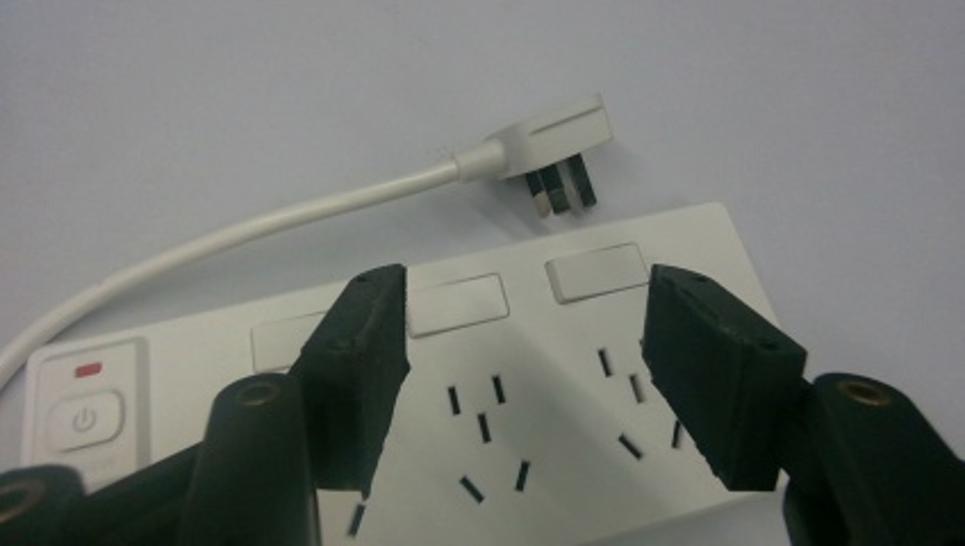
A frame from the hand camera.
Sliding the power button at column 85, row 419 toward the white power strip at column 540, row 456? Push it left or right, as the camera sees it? right
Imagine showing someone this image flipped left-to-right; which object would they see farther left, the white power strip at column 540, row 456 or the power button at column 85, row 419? the white power strip
